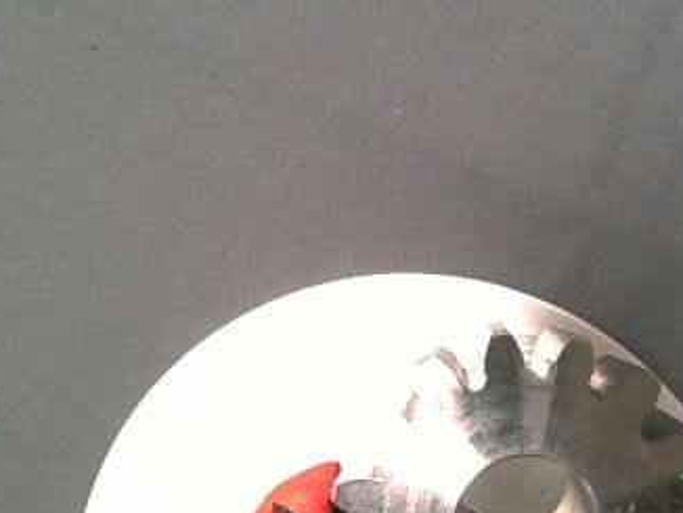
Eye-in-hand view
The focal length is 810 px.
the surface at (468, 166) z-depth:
17 centimetres
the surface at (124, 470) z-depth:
17 centimetres
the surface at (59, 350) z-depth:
18 centimetres
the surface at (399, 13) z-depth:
17 centimetres
